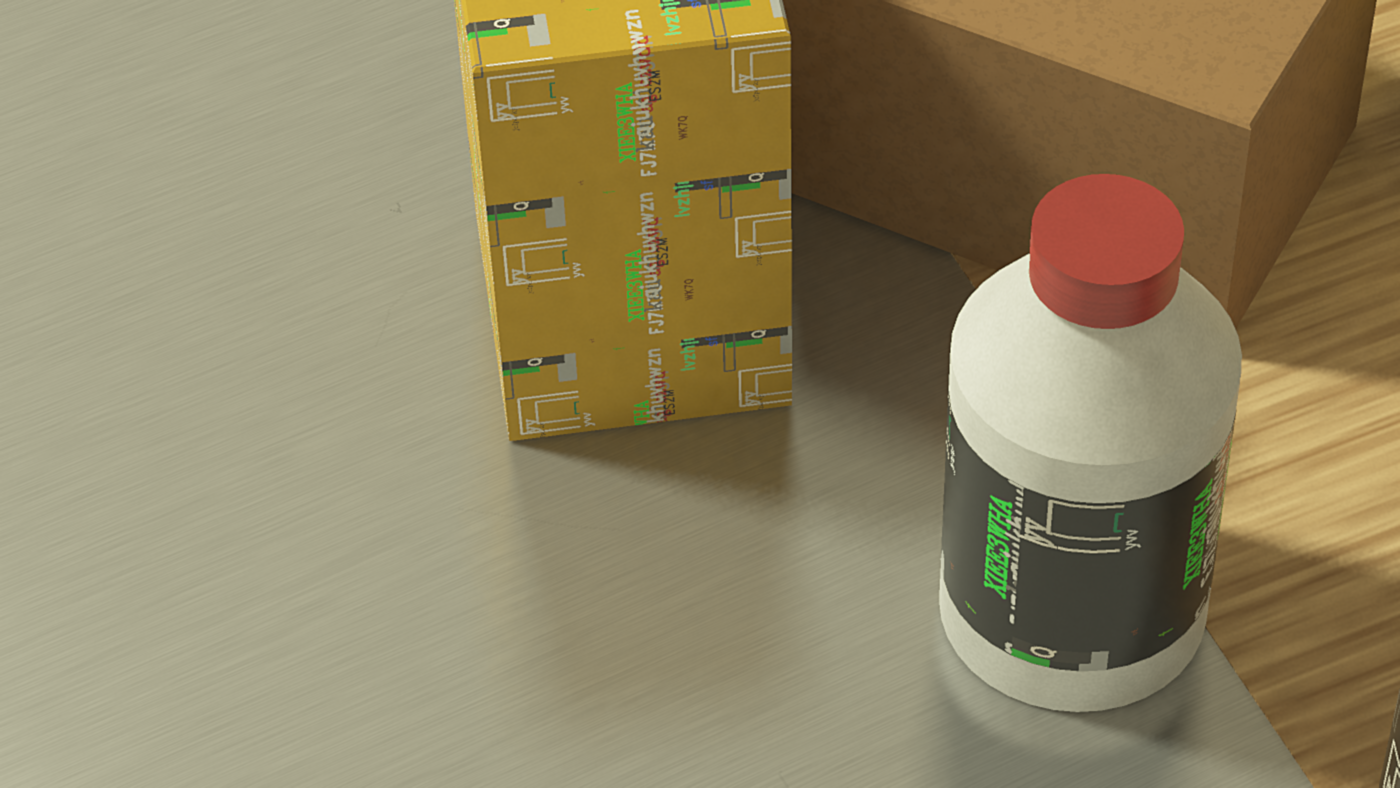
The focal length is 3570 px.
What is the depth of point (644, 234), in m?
0.785
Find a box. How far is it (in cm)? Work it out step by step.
Location: (632, 206)
Edge pixels: (477, 221), (790, 189)
Span in the image = sqrt((790 - 477)^2 + (221 - 189)^2) = 315 px
True span ≈ 6.9 cm
Depth = focal length * true span / span in the image = 3570 * 6.9 / 315 = 78.2 cm
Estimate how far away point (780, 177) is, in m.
0.777
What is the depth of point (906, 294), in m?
0.859
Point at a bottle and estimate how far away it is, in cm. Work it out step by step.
Location: (1087, 455)
Edge pixels: (947, 430), (1229, 454)
Span in the image = sqrt((1229 - 947)^2 + (454 - 430)^2) = 283 px
True span ≈ 5.8 cm
Depth = focal length * true span / span in the image = 3570 * 5.8 / 283 = 73.2 cm
